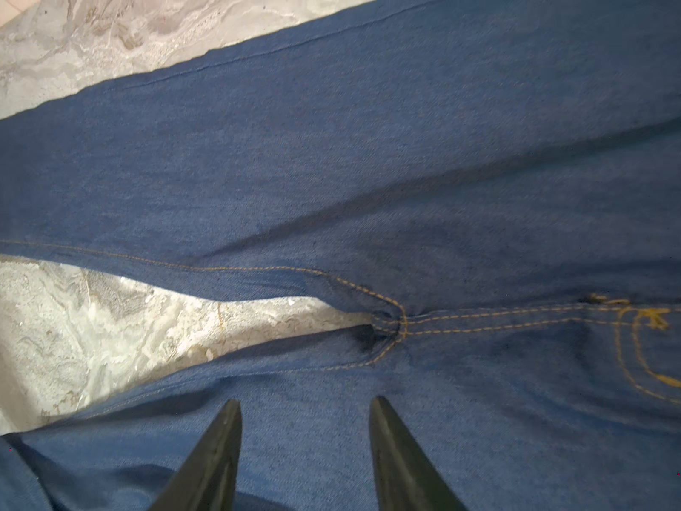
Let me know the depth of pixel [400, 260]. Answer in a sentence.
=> Pixel [400, 260] sits about 6.1 inches away.
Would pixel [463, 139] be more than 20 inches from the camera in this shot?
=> No.
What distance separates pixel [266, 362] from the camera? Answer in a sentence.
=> It's 6.9 inches away.
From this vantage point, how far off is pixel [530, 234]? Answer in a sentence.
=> It's roughly 6.0 inches from the lens.
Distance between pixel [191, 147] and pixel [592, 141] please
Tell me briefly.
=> About 10.7 inches.
